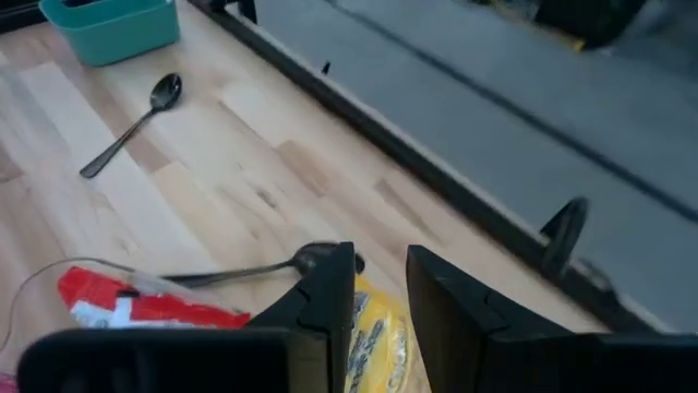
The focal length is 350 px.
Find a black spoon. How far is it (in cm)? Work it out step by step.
Position in the image: (166, 93)
Endpoints: (92, 177), (180, 77)
Size in pixels = sqrt((180 - 92)**2 + (177 - 77)**2) = 133 px
Actual size ~ 16.1 cm
Distance = focal length * actual size / size in pixels = 350 * 16.1 / 133 = 42.4 cm
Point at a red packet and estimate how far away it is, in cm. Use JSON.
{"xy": [100, 309], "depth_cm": 19.0}
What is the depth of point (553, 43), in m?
2.279
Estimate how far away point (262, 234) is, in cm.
35.8
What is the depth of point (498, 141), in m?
1.708
